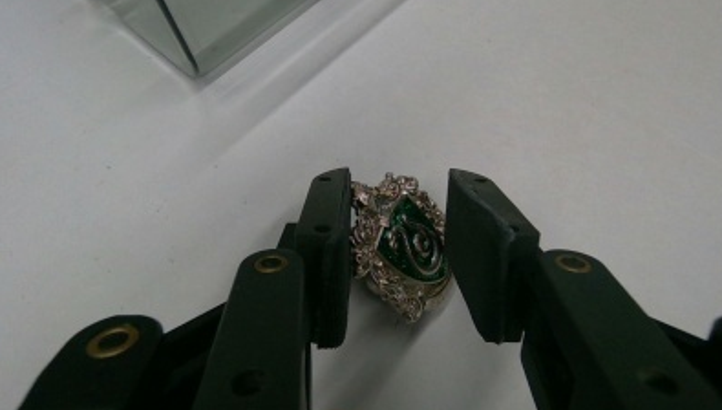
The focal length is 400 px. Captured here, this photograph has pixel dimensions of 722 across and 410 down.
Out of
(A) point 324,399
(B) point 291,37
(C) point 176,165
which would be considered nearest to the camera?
(A) point 324,399

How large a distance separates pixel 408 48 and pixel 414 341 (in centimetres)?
10.3

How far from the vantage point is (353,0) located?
0.15m

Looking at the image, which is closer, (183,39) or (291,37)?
(183,39)

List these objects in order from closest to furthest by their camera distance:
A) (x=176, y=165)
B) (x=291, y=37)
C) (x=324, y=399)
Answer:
(x=324, y=399), (x=176, y=165), (x=291, y=37)

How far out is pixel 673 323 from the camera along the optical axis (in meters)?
0.11

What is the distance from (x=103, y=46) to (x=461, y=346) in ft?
0.52

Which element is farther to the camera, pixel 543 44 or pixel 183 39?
pixel 543 44

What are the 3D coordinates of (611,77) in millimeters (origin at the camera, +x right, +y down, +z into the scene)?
(93, -47, 143)

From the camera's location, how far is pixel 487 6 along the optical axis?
0.16 m

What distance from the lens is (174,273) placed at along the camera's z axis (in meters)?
0.11

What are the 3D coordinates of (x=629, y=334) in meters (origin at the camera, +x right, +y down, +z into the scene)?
(0.037, 0.018, 0.053)

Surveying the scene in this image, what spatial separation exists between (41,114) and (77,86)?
0.01 metres

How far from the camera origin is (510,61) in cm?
14.5

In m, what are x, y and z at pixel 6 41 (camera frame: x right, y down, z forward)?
(-0.127, -0.059, 0.144)

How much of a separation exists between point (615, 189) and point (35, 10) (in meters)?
0.22

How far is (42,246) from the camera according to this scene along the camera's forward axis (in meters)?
0.12

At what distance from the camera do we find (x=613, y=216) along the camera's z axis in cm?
12.2

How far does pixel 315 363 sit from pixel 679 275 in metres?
0.11

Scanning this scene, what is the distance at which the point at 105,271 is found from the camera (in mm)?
114

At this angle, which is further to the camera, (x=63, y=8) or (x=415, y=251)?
(x=63, y=8)

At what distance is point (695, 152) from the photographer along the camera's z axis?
0.13 metres

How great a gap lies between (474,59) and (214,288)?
0.388ft
